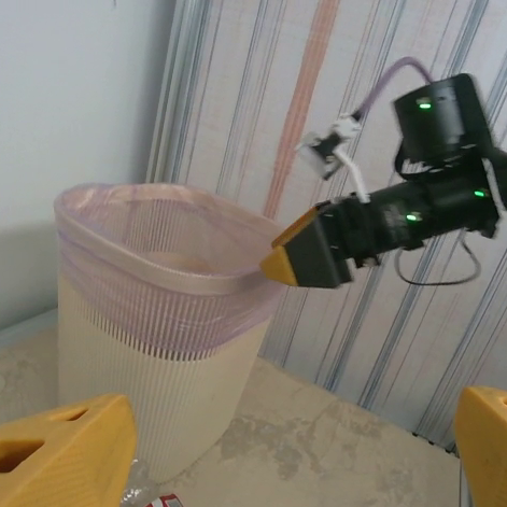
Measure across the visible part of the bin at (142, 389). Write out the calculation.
Actual size ~ 38.6 cm
Edge pixels: (167, 184), (172, 475)
Size in the image = sqrt((172 - 167)**2 + (475 - 184)**2) = 291 px
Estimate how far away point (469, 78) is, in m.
0.331
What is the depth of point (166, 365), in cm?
42.3
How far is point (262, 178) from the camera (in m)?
0.793
